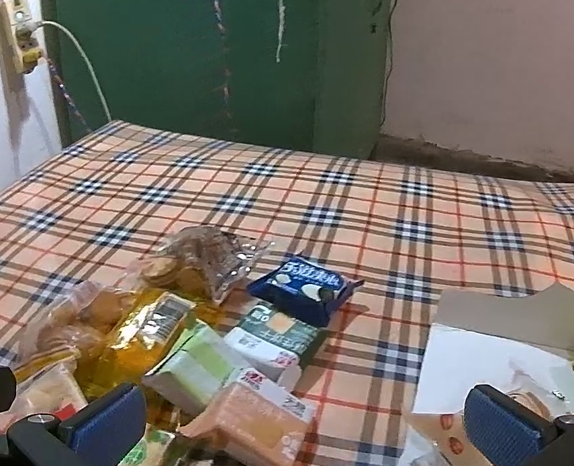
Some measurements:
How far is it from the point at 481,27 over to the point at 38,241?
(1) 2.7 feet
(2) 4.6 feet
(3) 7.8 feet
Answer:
(2) 4.6 feet
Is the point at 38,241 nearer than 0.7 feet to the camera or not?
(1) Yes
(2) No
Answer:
(2) No
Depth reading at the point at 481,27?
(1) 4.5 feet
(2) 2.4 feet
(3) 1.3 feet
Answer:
(1) 4.5 feet
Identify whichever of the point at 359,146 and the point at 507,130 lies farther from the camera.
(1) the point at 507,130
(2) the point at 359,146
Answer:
(1) the point at 507,130
